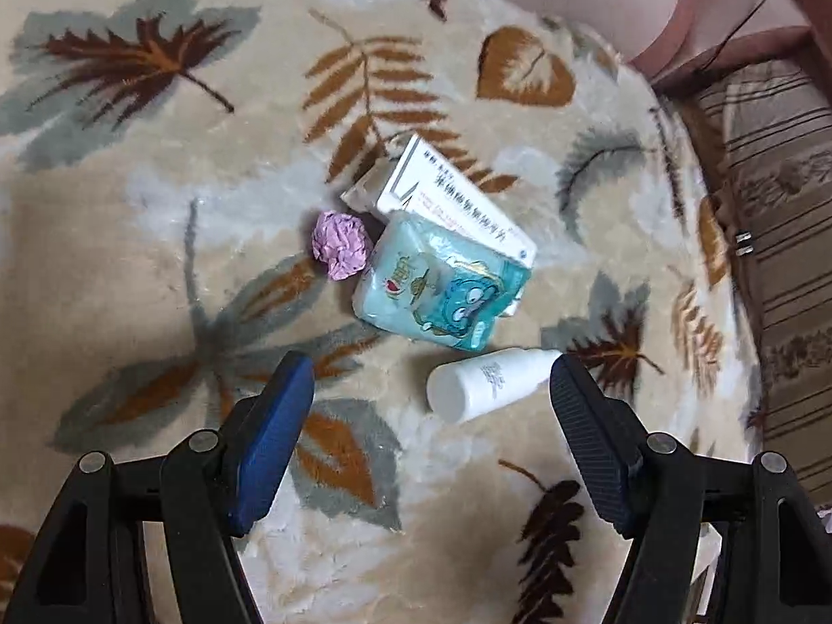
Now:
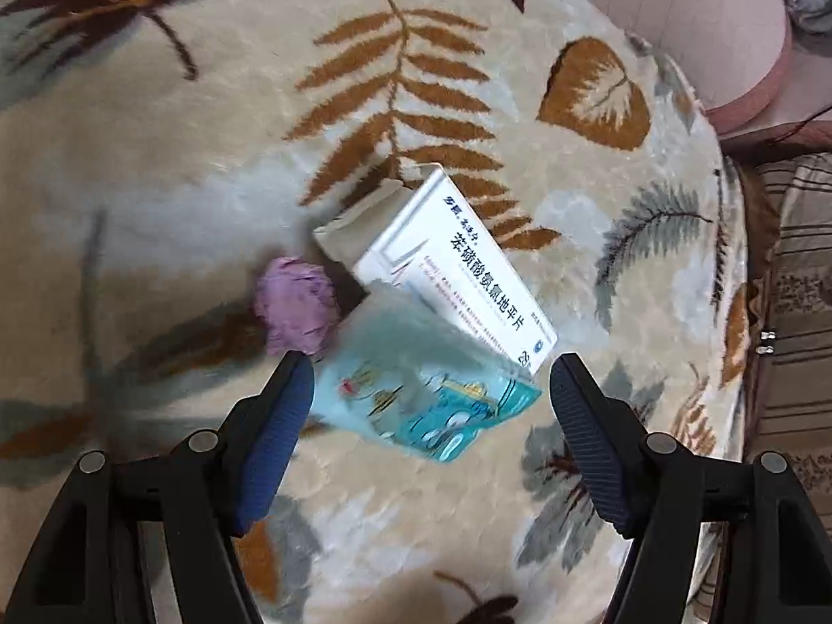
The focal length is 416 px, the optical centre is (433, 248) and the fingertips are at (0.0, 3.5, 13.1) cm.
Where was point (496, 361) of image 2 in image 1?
[489, 250]
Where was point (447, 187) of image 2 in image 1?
[423, 146]
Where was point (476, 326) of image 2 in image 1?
[469, 236]
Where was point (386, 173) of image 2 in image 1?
[377, 154]
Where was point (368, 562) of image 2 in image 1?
[441, 455]
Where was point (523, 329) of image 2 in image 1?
[506, 240]
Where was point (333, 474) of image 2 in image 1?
[393, 377]
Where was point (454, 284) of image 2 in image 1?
[445, 210]
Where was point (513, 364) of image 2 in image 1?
[503, 254]
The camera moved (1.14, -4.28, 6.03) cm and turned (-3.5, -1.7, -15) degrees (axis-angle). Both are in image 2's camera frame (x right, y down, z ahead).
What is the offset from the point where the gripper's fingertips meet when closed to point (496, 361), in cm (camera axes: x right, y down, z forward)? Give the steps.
Match in image 1: (489, 250)
Lens distortion: small
With the camera's turn undone = (489, 250) rotated by (3.5, 1.7, 15) degrees = (502, 241)
Disparity in y = 241 - 361 = -120 px
Pixels from centre = 241 - 248 = -7 px
Depth = (focal length × move down - pixels from centre × move ahead) / disparity = (416 × (-4.28) - (-7) × 6.03) / (-120) = (-1780.48 - (-42.21)) / (-120) = -1738.27 / (-120) = 14.5 cm
Right of the camera ≈ 2.3 cm
Down from the camera ≈ 4.1 cm
Offset = (right, down, depth) - fingertips = (2.3, 4.1, 14.5) - (0.0, 3.5, 13.1) = (2.3, 0.6, 1.4) cm
Would the fingertips close on that exact spot? maybe
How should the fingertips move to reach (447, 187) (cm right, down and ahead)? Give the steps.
Match in image 1: (423, 146)
Lens distortion: small
With the camera's turn undone = (423, 146) rotated by (3.5, 1.7, 15) degrees = (466, 121)
Disparity in y = 121 - 187 = -66 px
Pixels from centre = 121 - 248 = -127 px
Depth = (focal length × move down - pixels from centre × move ahead) / disparity = (416 × (-4.28) - (-127) × 6.03) / (-66) = (-1780.48 - (-765.81)) / (-66) = -1014.67 / (-66) = 15.4 cm
Right of the camera = (x - centre x) × depth / focal length = (447 - 433) × 15.4 / 416 = 0.5 cm
Down from the camera = (y - centre y) × depth / focal length = (187 - 248) × 15.4 / 416 = -2.3 cm
Offset = (right, down, depth) - fingertips = (0.5, -2.3, 15.4) - (0.0, 3.5, 13.1) = (0.5, -5.8, 2.3) cm
Would the fingertips close on that exact spot? no
